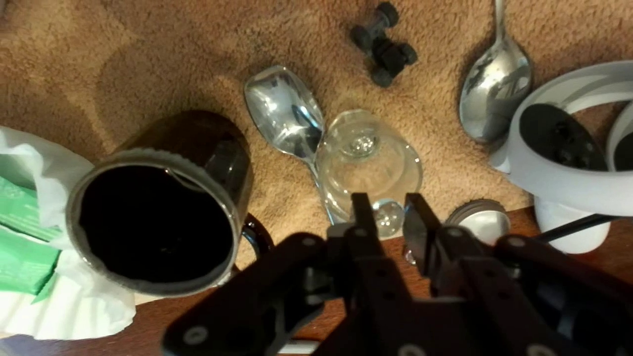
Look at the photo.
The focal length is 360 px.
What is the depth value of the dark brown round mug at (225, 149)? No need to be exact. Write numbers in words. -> One hundred eighty-four millimetres.
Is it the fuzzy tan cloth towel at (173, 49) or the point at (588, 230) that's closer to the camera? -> The fuzzy tan cloth towel at (173, 49).
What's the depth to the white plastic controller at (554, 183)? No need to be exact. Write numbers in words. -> One hundred seventy-seven millimetres.
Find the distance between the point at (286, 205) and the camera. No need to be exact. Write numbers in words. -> Two hundred fifty millimetres.
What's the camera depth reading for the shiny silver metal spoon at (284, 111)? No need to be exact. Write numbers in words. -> Two hundred two millimetres.
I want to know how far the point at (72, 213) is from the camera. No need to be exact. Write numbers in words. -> One hundred fifty-five millimetres.
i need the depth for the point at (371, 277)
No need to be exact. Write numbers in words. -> Ninety-five millimetres.
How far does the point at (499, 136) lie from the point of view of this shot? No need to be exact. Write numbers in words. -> Two hundred thirty-two millimetres.
